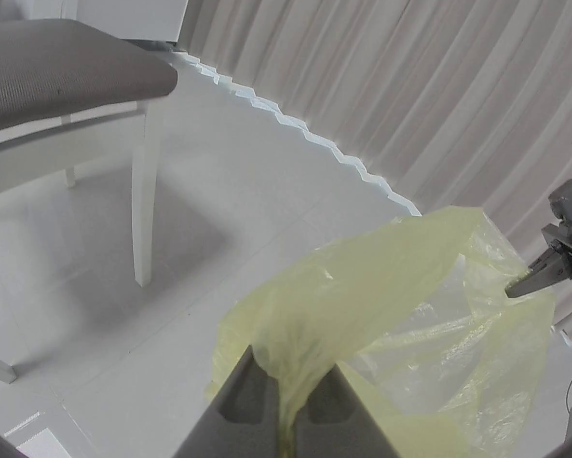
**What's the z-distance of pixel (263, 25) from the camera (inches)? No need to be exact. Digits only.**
49

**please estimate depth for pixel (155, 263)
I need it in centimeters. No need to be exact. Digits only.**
54

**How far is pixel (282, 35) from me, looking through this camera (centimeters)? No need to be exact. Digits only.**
122

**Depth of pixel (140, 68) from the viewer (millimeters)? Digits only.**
187

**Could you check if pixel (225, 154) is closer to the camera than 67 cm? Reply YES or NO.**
NO

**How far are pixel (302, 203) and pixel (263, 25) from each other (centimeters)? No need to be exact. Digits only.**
123

